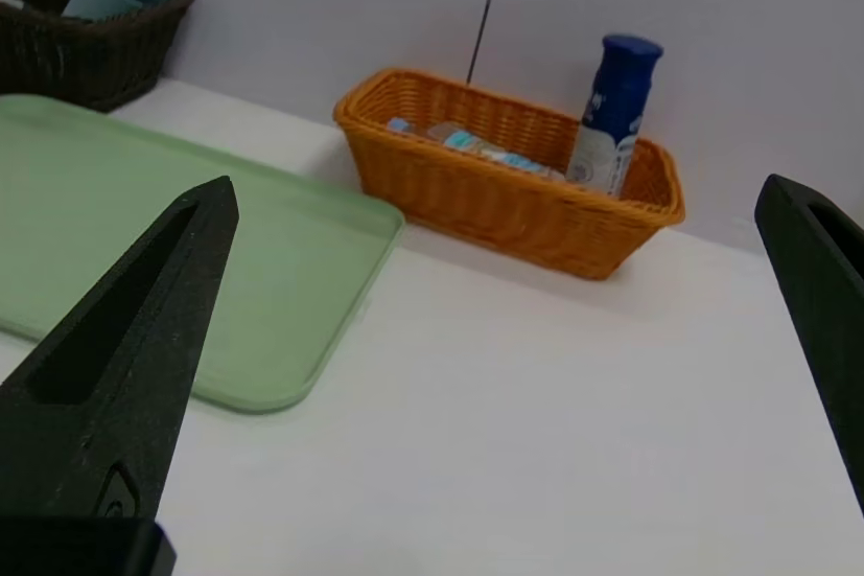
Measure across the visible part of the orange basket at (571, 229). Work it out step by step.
Actual size ≈ 26.1 cm
Edge pixels: (337, 122), (667, 225)
Size in pixels = √((667 - 337)² + (225 - 122)²) = 346 px
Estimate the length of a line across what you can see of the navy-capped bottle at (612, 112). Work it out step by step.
Actual size ≈ 4.5 cm
Edge pixels: (588, 105), (641, 121)
Size in pixels = √((641 - 588)² + (121 - 105)²) = 55 px
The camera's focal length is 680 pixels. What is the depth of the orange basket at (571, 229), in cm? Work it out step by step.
Distance from the camera = focal length × actual size / size in pixels = 680 × 26.1 / 346 = 51.3 cm
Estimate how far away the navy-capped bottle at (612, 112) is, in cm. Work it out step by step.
Distance from the camera = focal length × actual size / size in pixels = 680 × 4.5 / 55 = 55.6 cm
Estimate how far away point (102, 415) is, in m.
0.07
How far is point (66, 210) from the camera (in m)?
0.48
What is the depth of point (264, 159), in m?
0.64
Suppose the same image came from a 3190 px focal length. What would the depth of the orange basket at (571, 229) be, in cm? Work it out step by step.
Distance from the camera = focal length × actual size / size in pixels = 3190 × 26.1 / 346 = 240.6 cm
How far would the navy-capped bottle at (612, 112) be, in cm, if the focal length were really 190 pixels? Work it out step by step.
Distance from the camera = focal length × actual size / size in pixels = 190 × 4.5 / 55 = 15.5 cm
